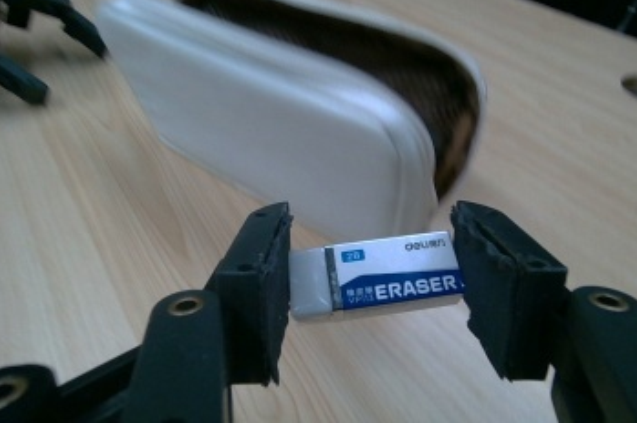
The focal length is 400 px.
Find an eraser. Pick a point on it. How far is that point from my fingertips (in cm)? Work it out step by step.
Where the fingertips would meet: at (372, 227), depth ~ 11.2 cm
Eraser: at (391, 274), depth ~ 8.4 cm
Forward = object depth - fingertip depth = 8.4 - 11.2 = -2.8 cm
Right of the fingertips ~ 0.2 cm
Down from the fingertips ~ 0.8 cm
Distance = sqrt(forward**2 + right**2 + down**2) = sqrt((-2.8)**2 + 0.2**2 + 0.8**2) = 2.9 cm
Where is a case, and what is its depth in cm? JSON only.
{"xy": [305, 93], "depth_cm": 15.9}
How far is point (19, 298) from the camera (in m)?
0.204
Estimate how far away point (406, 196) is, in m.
0.172
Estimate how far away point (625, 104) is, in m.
0.330
